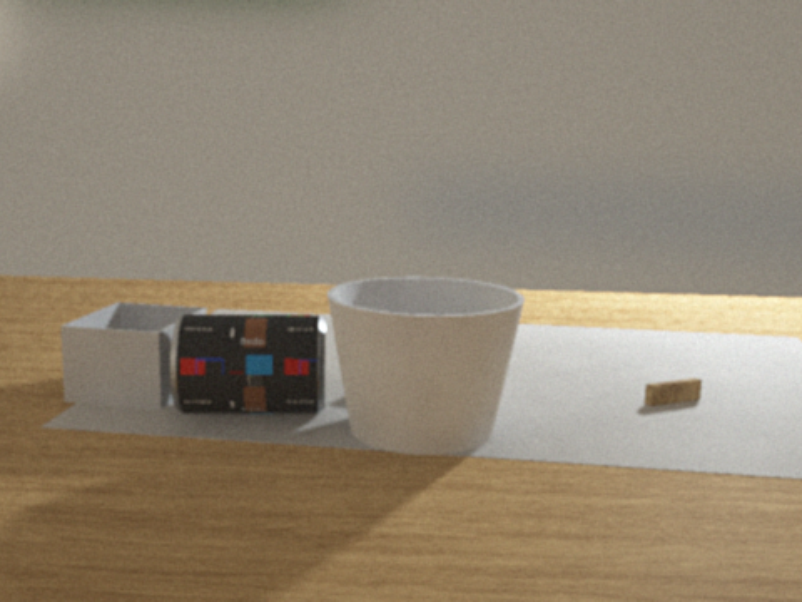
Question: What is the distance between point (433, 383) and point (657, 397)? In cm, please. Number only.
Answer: 23

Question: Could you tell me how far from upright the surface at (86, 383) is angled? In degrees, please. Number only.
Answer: 0

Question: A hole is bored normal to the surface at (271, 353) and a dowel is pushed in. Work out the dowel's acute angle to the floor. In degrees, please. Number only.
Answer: 27

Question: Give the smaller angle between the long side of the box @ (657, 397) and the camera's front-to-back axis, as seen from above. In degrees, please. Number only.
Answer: 64

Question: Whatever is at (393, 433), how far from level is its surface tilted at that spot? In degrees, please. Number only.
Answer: 80

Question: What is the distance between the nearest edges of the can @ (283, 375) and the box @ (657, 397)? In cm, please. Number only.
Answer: 25

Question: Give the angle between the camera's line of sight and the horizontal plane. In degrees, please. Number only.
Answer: 12

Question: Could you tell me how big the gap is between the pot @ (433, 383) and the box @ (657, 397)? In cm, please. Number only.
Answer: 14

